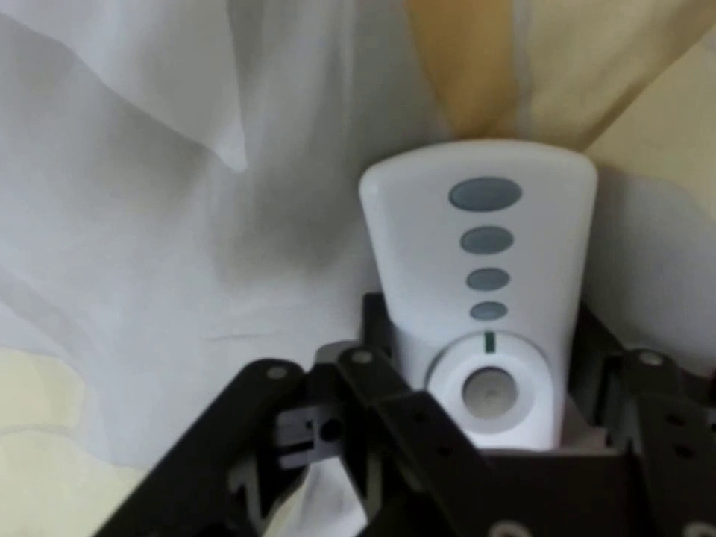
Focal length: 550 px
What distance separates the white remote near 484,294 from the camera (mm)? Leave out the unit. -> 134
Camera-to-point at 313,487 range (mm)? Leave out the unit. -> 174
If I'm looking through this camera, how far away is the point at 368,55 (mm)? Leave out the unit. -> 134
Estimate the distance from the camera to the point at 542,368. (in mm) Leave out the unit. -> 140
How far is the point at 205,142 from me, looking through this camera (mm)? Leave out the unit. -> 146
